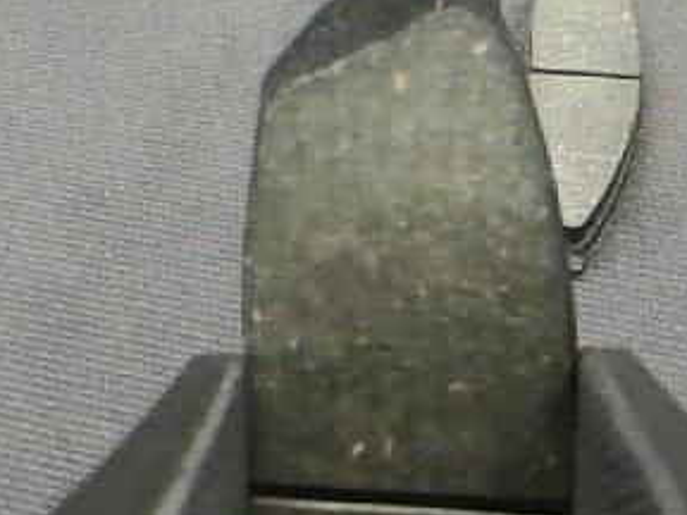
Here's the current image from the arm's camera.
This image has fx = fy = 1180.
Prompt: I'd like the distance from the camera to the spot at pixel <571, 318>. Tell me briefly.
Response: Looks like 0.12 m.

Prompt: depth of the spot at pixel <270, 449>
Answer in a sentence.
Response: It's 0.12 m away.

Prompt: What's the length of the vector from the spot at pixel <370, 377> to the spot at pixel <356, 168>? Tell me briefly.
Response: 0.02 m

